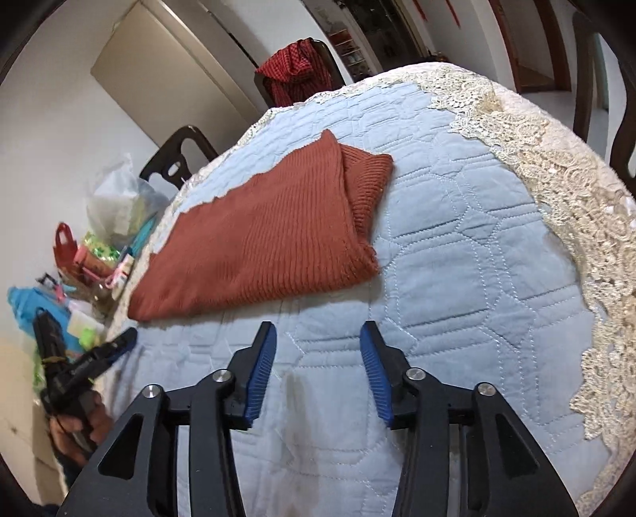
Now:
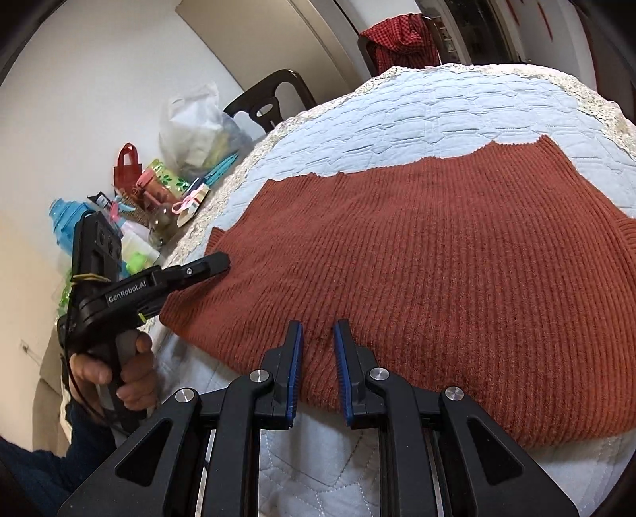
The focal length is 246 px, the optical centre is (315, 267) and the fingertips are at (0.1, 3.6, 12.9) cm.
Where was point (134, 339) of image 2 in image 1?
[92, 396]
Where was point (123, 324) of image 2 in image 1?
[82, 387]
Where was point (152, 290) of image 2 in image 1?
[97, 362]
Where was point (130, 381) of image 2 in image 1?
[96, 426]
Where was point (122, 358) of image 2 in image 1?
[87, 411]
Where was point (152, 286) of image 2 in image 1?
[96, 360]
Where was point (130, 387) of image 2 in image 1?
[97, 431]
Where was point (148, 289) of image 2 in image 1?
[95, 362]
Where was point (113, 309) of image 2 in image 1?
[76, 379]
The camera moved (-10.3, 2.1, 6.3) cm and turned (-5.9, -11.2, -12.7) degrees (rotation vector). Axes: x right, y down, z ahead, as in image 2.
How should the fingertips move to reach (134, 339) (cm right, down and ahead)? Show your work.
Match in image 1: (92, 396)
Lens distortion: too large to triangulate
Estimated depth ≈ 16.2 cm
Right of the camera ≈ -15.5 cm
Down from the camera ≈ 6.2 cm
Offset = (right, down, depth) - fingertips = (-15.5, 6.2, 16.2) - (0.1, 3.6, 12.9) = (-15.6, 2.6, 3.3) cm
Would the fingertips close on that exact spot? no
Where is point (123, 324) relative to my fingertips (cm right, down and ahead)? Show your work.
Match in image 1: (82, 387)
Lens distortion: too large to triangulate
Estimated depth ≈ 14.1 cm
Right of the camera ≈ -14.6 cm
Down from the camera ≈ 4.3 cm
Offset = (right, down, depth) - fingertips = (-14.6, 4.3, 14.1) - (0.1, 3.6, 12.9) = (-14.7, 0.7, 1.2) cm
Would the fingertips close on that exact spot? no
